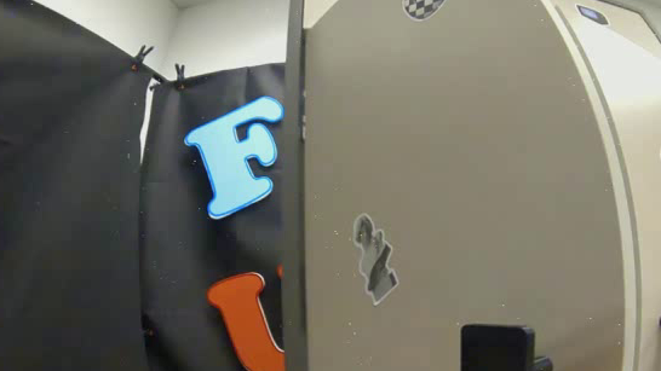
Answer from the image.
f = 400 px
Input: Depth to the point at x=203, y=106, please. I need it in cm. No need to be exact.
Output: approx. 106cm
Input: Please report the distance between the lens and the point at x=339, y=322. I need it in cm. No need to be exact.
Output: approx. 28cm
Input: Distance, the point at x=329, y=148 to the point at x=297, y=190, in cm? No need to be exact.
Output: approx. 5cm
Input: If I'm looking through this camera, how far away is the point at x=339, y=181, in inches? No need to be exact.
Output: approx. 12in
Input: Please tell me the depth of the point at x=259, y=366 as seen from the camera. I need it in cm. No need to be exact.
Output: approx. 85cm
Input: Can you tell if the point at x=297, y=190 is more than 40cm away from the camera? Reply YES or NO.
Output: NO
